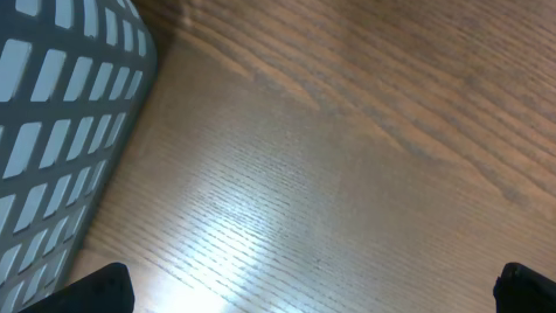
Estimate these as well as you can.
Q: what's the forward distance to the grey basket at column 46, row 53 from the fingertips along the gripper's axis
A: 0.084 m
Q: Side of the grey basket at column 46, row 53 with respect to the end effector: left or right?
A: Left
